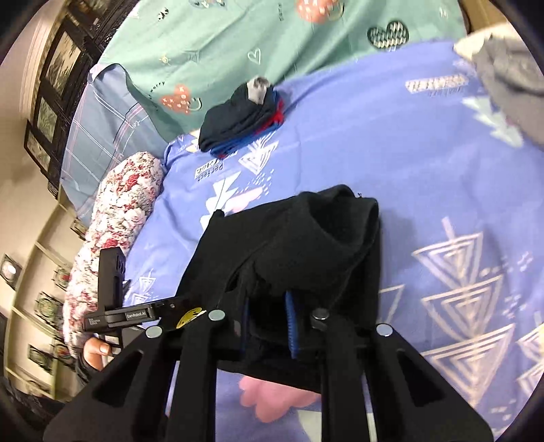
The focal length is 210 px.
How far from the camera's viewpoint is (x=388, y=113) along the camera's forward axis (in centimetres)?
30.7

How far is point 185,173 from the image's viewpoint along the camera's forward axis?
25.58 inches

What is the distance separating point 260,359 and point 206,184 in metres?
0.459

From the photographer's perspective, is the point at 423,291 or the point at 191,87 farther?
the point at 191,87

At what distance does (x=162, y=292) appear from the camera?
39.5cm

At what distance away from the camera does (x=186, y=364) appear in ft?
0.165

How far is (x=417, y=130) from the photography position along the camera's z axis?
0.254 metres

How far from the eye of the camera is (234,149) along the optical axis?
0.516 metres

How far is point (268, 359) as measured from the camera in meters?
0.168

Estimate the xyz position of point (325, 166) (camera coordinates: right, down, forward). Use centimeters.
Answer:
(9.3, -9.3, 33.0)

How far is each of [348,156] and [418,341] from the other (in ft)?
0.918

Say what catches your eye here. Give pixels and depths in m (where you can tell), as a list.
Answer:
- bedspread (424,153): 0.229 m
- black pants (306,245)
- floral pillow (112,238): 0.577 m

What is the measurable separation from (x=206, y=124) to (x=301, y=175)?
32.4 cm

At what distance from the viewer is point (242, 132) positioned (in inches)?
18.39

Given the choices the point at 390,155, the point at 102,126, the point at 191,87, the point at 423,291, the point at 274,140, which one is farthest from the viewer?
the point at 102,126

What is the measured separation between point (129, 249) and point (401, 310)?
2.525ft

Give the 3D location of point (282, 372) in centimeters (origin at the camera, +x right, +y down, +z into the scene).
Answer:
(1.2, 13.5, 15.4)

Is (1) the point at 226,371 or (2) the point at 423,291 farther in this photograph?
(1) the point at 226,371
